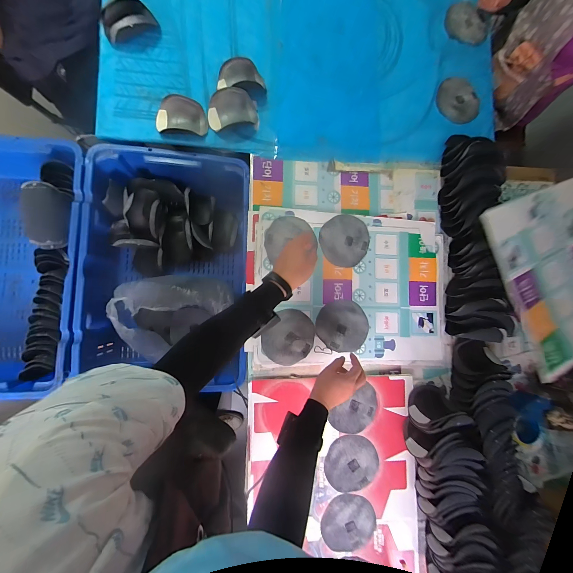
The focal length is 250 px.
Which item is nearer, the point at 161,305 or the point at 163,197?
the point at 161,305

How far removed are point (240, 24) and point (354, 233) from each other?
28.39 inches

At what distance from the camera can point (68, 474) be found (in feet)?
0.56

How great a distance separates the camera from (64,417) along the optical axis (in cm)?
20.0

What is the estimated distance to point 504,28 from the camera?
41.78 inches

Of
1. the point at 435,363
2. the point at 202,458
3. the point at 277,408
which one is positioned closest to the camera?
the point at 202,458

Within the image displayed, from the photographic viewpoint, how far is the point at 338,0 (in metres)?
0.81

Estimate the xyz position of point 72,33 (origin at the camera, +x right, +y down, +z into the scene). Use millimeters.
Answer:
(-653, -770, 768)

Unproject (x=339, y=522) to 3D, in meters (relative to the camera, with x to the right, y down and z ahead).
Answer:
(0.149, 0.667, 0.714)

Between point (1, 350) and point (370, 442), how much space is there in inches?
45.60

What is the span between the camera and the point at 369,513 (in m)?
0.73

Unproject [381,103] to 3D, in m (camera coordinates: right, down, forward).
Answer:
(0.296, -0.570, 0.785)

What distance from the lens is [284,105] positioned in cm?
75.6

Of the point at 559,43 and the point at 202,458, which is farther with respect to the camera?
the point at 559,43

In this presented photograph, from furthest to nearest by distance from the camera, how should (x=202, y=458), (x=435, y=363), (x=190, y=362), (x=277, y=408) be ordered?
1. (x=435, y=363)
2. (x=277, y=408)
3. (x=202, y=458)
4. (x=190, y=362)

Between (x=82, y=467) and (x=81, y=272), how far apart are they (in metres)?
0.64

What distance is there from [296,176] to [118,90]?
54.5cm

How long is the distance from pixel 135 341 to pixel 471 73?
4.477ft

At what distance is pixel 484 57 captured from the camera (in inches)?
34.24

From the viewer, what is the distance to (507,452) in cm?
72.4

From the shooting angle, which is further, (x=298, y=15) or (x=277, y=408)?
(x=298, y=15)

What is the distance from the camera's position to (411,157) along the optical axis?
0.80 meters

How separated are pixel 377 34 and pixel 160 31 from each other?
0.67 m
